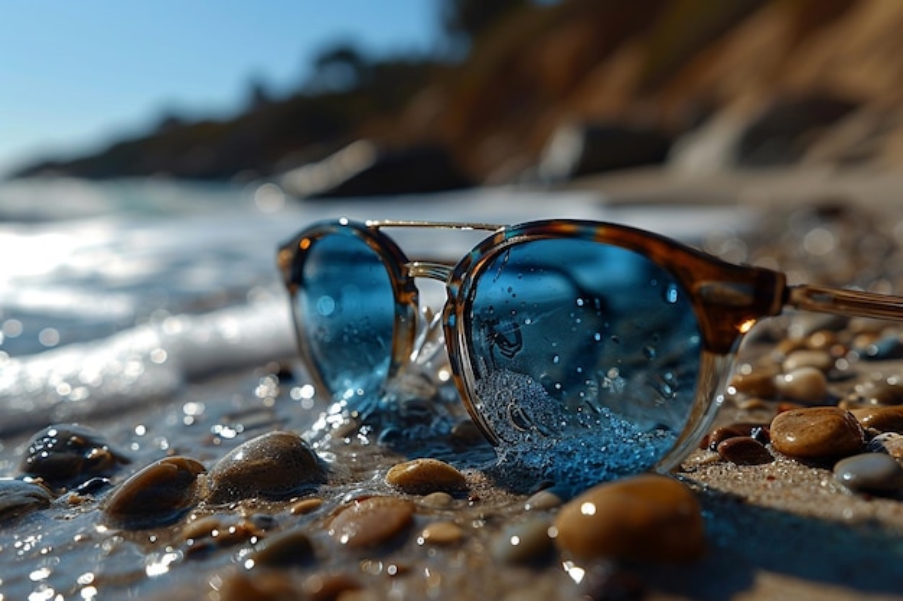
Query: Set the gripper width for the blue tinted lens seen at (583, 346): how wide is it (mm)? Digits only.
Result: 53
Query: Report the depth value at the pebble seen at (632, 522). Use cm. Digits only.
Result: 19.9
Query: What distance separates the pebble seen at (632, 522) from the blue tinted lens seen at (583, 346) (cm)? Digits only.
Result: 5.6
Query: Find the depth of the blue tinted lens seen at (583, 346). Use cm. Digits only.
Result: 24.6
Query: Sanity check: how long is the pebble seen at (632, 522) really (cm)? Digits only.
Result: 2.6
